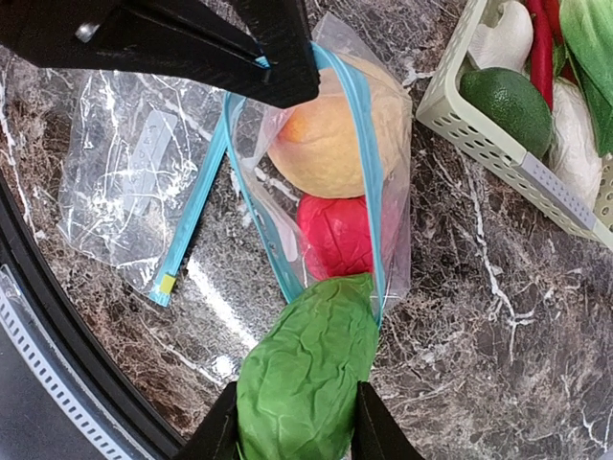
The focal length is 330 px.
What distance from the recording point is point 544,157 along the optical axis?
0.725 ft

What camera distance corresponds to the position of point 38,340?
0.264m

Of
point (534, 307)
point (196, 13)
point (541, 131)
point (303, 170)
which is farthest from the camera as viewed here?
point (534, 307)

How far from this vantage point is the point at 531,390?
26.0cm

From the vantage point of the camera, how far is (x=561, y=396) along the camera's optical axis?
26.1 centimetres

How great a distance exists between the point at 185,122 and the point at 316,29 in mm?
126

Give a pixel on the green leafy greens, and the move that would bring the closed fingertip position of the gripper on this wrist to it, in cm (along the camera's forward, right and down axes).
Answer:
(303, 373), offset (-1.3, 0.1, -1.5)

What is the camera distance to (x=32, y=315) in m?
0.260

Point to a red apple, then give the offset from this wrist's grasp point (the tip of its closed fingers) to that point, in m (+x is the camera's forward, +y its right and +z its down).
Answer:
(345, 235), offset (0.080, 0.025, -0.049)

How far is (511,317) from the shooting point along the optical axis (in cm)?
25.1

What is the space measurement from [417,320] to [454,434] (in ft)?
0.490

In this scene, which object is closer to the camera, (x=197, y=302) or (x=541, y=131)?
(x=541, y=131)

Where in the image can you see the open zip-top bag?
[388,272]

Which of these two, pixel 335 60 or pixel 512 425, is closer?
pixel 335 60

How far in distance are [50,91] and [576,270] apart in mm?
551

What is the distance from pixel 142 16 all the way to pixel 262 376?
0.318 ft

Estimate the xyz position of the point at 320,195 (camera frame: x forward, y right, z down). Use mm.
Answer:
(164, 11, -17)

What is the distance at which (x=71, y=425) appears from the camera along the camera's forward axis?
276 mm

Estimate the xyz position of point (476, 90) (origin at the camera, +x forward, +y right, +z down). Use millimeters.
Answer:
(180, 117, -92)

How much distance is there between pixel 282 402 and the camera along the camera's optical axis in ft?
0.233
